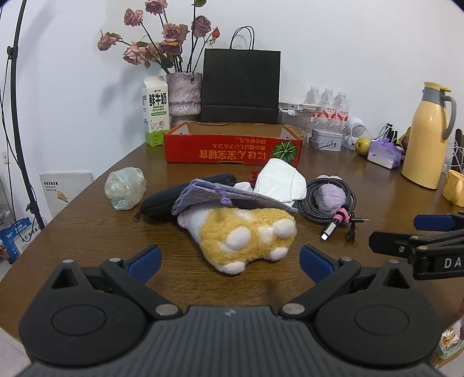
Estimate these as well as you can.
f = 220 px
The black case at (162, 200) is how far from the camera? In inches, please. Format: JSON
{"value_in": 10.5}
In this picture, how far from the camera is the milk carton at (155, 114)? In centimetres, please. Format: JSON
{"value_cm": 63.0}
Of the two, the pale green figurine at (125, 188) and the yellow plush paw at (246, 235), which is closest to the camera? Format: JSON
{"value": "yellow plush paw"}
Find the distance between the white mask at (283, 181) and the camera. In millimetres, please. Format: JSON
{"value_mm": 333}
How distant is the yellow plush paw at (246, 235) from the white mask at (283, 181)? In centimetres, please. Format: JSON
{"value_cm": 16.5}
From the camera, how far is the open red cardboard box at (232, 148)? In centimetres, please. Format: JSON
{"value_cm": 49.3}
